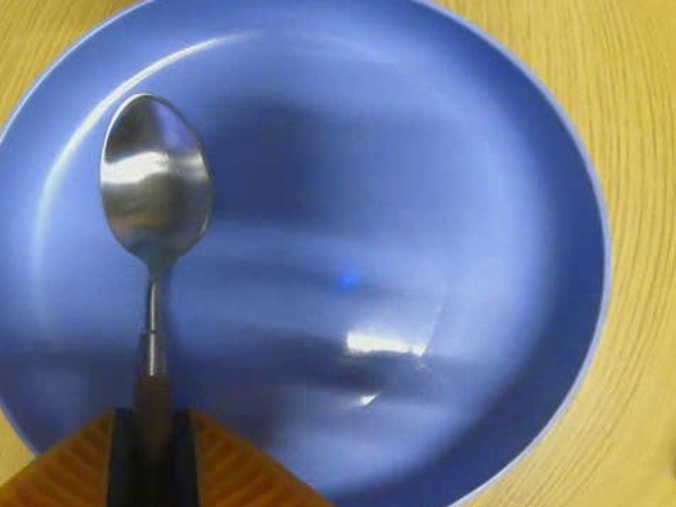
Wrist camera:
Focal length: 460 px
the blue plate at pixel (x=375, y=137) range from camera	6.0 inches
range the steel spoon at pixel (x=155, y=186) to the blue plate at pixel (x=375, y=137)	2.9 inches
range to the steel spoon at pixel (x=155, y=186)	5.4 inches
estimated depth of point (x=347, y=462)	5.5 inches
point (x=446, y=338) camera range	5.8 inches
